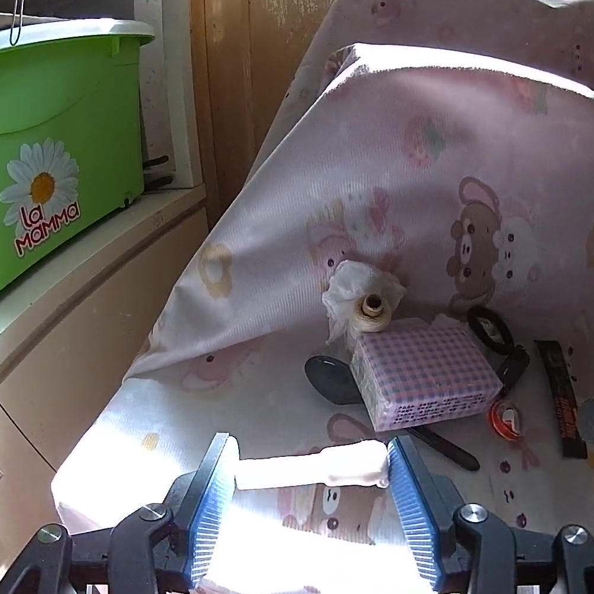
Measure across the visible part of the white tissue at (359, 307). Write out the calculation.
Physical size ≈ 4.2 cm
Endpoints: (325, 291), (388, 322)
Apparent size = √((388 − 325)² + (322 − 291)²) = 70 px
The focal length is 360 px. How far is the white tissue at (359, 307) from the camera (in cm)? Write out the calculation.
Depth = focal length × physical size / apparent size = 360 × 4.2 / 70 = 21.6 cm
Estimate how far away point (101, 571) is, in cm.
6.1
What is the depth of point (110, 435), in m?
0.191
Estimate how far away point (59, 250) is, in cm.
35.9
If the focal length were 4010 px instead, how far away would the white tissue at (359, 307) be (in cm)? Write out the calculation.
Depth = focal length × physical size / apparent size = 4010 × 4.2 / 70 = 240.6 cm
